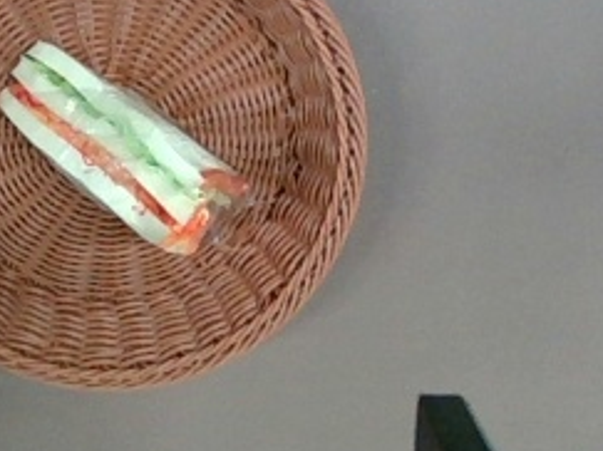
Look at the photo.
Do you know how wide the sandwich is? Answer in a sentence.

The true width of the sandwich is 54 mm.

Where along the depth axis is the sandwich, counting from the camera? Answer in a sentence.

The camera is separated from the sandwich by 490 mm.

